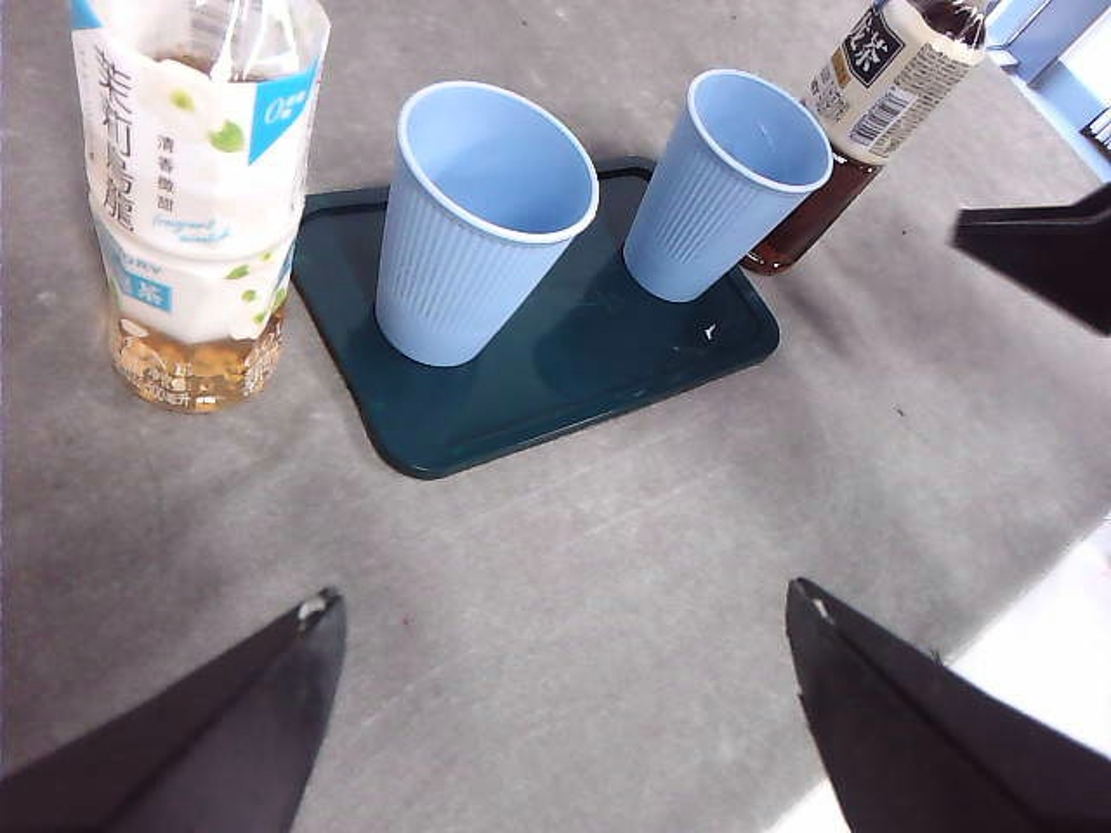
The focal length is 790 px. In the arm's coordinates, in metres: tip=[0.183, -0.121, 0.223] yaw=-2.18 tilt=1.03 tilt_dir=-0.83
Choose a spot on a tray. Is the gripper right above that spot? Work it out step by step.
Tray: pixel (592, 351)
Going straight down, the gripper lands at: (378, 827)
Error right in the image ~ 0.081 m
Error up in the image ~ 0.233 m
Image right, in the arm's axes = (cos(yaw), sin(yaw)) = (cos(-2.18), sin(-2.18)) = (-0.572, -0.820)
Image up, in the arm's axes = (-sin(yaw), cos(yaw)) = (0.820, -0.572)
Move = error right * image right + error up * image up = 0.081 * (-0.572, -0.820) + 0.233 * (0.820, -0.572) = (0.145, -0.200) m
Goal = tip + move = (0.183, -0.121) + (0.145, -0.200) = (0.328, -0.321) m
Distance to move = sqrt(0.145**2 + (-0.200)**2) = 0.247 m
Lined up (within 0.02 m)? 0.247 >= 0.02, so no
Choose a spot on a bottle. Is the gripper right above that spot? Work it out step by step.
Bottle: pixel (908, 51)
Going straight down, the gripper lands at: (378, 827)
Error right in the image ~ 0.193 m
Error up in the image ~ 0.333 m
Image right, in the arm's axes = (cos(yaw), sin(yaw)) = (cos(-2.18), sin(-2.18)) = (-0.572, -0.820)
Image up, in the arm's axes = (-sin(yaw), cos(yaw)) = (0.820, -0.572)
Move = error right * image right + error up * image up = 0.193 * (-0.572, -0.820) + 0.333 * (0.820, -0.572) = (0.163, -0.349) m
Goal = tip + move = (0.183, -0.121) + (0.163, -0.349) = (0.346, -0.470) m
Distance to move = sqrt(0.163**2 + (-0.349)**2) = 0.385 m
Lined up (within 0.02 m)? 0.385 >= 0.02, so no
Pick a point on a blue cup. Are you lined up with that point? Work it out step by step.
Blue cup: pixel (688, 216)
Going straight down, the gripper lands at: (378, 827)
Error right in the image ~ 0.111 m
Error up in the image ~ 0.283 m
Image right, in the arm's axes = (cos(yaw), sin(yaw)) = (cos(-2.18), sin(-2.18)) = (-0.572, -0.820)
Image up, in the arm's axes = (-sin(yaw), cos(yaw)) = (0.820, -0.572)
Move = error right * image right + error up * image up = 0.111 * (-0.572, -0.820) + 0.283 * (0.820, -0.572) = (0.169, -0.253) m
Goal = tip + move = (0.183, -0.121) + (0.169, -0.253) = (0.352, -0.374) m
Distance to move = sqrt(0.169**2 + (-0.253)**2) = 0.304 m
Lined up (within 0.02 m)? 0.304 >= 0.02, so no
